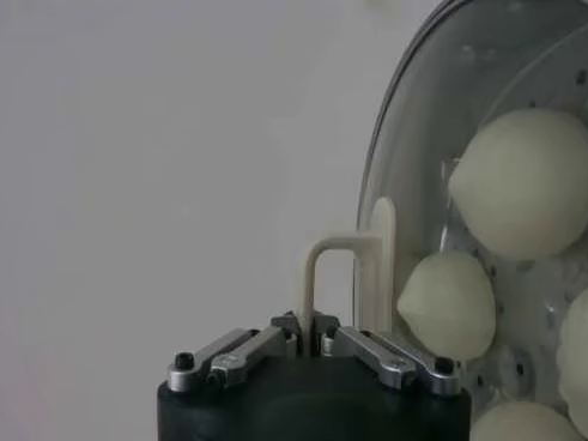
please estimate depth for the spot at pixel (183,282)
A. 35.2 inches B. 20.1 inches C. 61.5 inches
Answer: B. 20.1 inches
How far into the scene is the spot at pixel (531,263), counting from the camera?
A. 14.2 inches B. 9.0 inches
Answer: B. 9.0 inches
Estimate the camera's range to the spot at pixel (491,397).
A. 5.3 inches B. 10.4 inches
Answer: B. 10.4 inches
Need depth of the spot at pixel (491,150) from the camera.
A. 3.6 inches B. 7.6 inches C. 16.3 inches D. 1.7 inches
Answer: B. 7.6 inches
